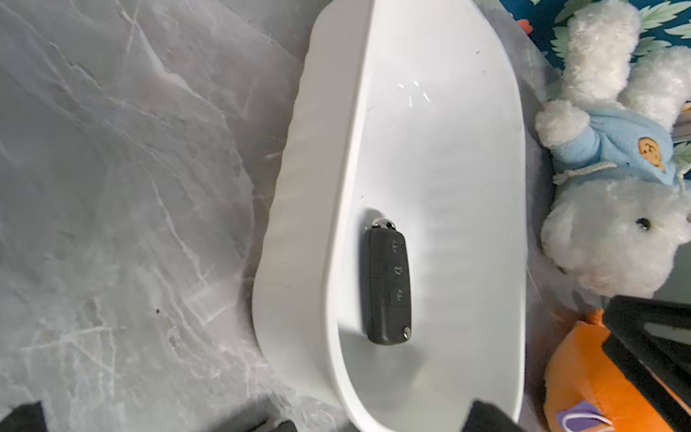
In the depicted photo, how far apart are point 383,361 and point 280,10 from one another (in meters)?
0.21

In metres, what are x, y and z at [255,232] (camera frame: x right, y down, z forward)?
(-0.048, 0.008, 0.220)

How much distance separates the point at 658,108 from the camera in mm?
575

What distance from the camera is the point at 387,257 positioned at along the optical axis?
0.863 ft

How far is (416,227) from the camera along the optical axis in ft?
1.05

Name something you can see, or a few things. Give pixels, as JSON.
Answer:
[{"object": "storage box", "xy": [302, 204]}]

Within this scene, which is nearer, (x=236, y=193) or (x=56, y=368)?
(x=56, y=368)

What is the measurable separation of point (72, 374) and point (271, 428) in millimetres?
96

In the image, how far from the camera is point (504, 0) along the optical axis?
56.8 centimetres

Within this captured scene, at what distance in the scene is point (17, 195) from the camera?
139 mm

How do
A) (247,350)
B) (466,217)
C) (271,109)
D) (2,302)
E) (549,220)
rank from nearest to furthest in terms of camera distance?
(2,302), (247,350), (271,109), (466,217), (549,220)

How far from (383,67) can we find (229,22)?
0.12 m

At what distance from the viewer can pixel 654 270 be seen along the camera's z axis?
19.25 inches

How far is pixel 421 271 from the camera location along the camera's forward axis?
1.032 ft

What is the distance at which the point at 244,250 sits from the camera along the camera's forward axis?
214 millimetres

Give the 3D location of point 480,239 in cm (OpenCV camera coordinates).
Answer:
(8.4, 1.3, 30.9)

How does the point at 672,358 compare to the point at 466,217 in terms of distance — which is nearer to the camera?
the point at 672,358

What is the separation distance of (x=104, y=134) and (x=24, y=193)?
0.04 meters
